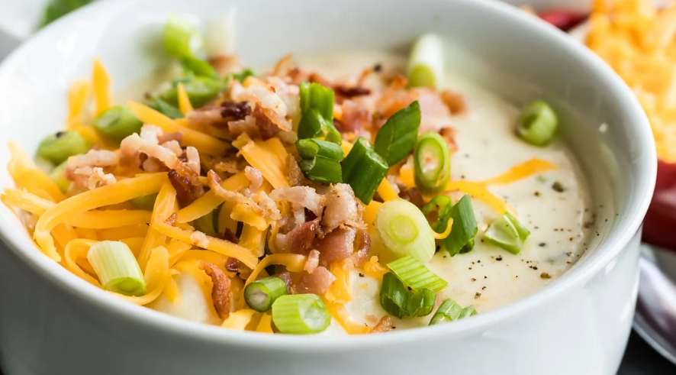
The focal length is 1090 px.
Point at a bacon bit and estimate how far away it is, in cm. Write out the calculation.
Position in the image: (219, 289)
Endpoints: (210, 263), (226, 317)
Apparent span = sqrt((226 - 210)**2 + (317 - 263)**2) = 56 px
Physical span ~ 1.0 cm
Depth = focal length * physical span / apparent span = 1090 * 1.0 / 56 = 19.5 cm
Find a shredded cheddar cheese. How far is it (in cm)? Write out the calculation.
Position in the image: (101, 88)
Endpoints: (98, 59), (102, 111)
Apparent span = sqrt((102 - 98)**2 + (111 - 59)**2) = 52 px
Physical span ~ 1.3 cm
Depth = focal length * physical span / apparent span = 1090 * 1.3 / 52 = 27.2 cm
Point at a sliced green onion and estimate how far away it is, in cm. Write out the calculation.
Position in the image: (364, 169)
Endpoints: (361, 137), (366, 204)
Apparent span = sqrt((366 - 361)**2 + (204 - 137)**2) = 67 px
Physical span ~ 1.3 cm
Depth = focal length * physical span / apparent span = 1090 * 1.3 / 67 = 21.1 cm
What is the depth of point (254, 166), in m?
0.21
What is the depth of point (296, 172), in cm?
21.5
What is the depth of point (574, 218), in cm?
23.1
